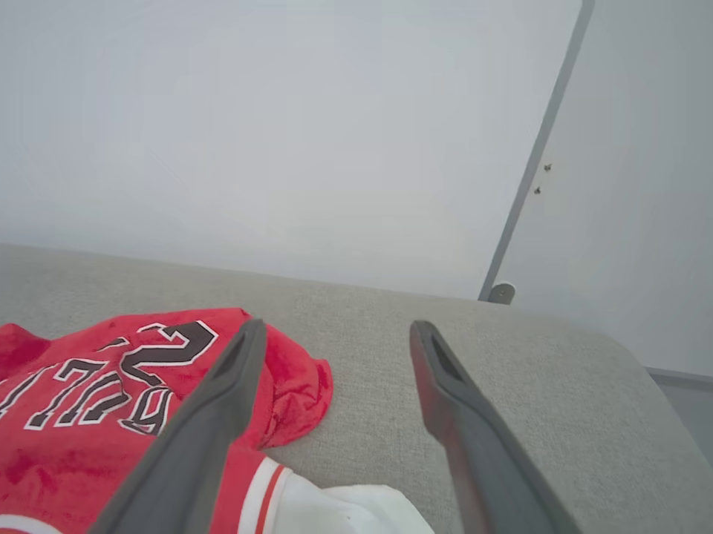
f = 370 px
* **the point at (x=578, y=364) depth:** 38 cm
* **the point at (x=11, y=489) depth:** 18 cm
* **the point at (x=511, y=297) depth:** 69 cm
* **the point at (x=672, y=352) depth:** 72 cm
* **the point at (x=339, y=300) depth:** 44 cm
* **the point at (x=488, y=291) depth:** 65 cm
